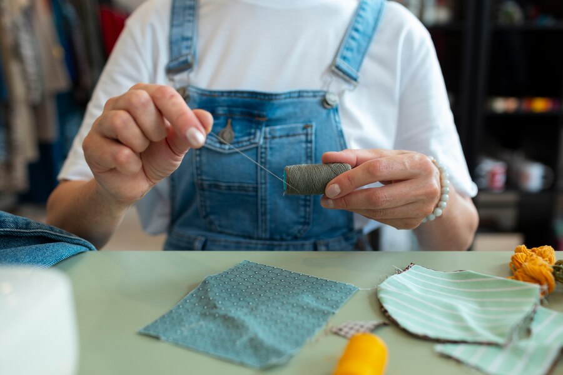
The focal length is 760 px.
Query: What is the true length of the striped fabric scrap at pixel (458, 305), not its size in pixels in meters? Digits only.
Result: 0.129
Query: Is the fabric scrap with dots at pixel (251, 313) bigger than the gray thread spool at pixel (311, 177), or the other way around?
Result: fabric scrap with dots
Query: narrower than 0.07 m, the gray thread spool at pixel (311, 177)? (yes/no)
Result: Yes.
Query: Quick one: depth of the striped fabric scrap at pixel (458, 305) in meters? Digits only.
Result: 0.631
Query: Report the depth value at the fabric scrap with dots at pixel (251, 313). Report lengths in meters. Digits only.
Result: 0.629
